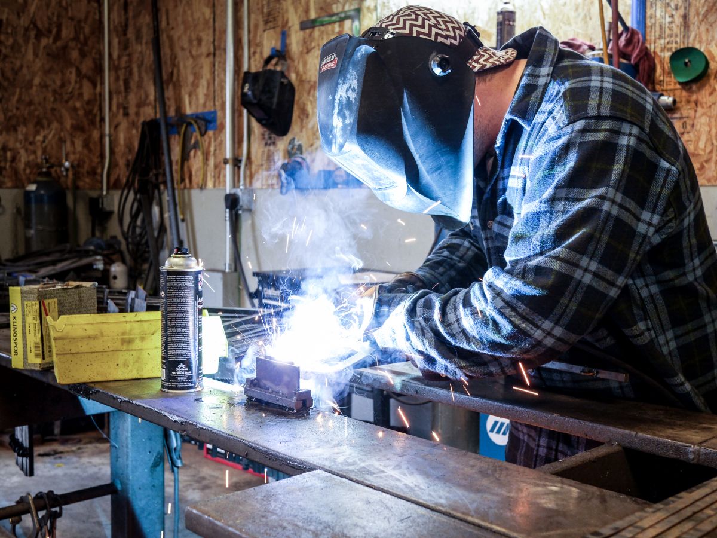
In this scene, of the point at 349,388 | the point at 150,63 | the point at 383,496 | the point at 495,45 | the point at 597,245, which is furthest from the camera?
the point at 150,63

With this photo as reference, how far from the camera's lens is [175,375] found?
1.76 metres

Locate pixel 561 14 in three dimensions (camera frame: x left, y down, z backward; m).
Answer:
(-1.08, -1.36, -3.78)

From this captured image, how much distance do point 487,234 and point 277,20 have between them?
4.13 metres

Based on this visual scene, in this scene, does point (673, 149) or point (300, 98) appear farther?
point (300, 98)

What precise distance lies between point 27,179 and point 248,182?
263 cm

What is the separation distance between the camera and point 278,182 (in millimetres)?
5352

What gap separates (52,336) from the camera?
71.9 inches

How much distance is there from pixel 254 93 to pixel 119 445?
10.8 feet

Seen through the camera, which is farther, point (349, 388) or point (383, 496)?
point (349, 388)

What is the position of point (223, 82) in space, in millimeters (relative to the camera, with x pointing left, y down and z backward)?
(1119, -1550, -5879)

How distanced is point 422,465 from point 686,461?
52 centimetres

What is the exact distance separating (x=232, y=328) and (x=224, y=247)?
340 cm

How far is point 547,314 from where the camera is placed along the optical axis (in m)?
1.36

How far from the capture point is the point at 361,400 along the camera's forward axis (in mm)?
4273

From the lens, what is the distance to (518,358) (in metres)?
1.46

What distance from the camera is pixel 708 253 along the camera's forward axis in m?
1.57

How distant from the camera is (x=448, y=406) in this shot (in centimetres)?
348

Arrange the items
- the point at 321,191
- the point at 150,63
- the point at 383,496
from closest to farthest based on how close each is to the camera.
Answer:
1. the point at 383,496
2. the point at 321,191
3. the point at 150,63

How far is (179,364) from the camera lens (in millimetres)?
1763

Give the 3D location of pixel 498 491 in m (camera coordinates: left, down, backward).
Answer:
(-0.22, 0.35, -1.11)

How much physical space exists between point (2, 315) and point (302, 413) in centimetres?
201

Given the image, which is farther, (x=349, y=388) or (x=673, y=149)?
(x=349, y=388)
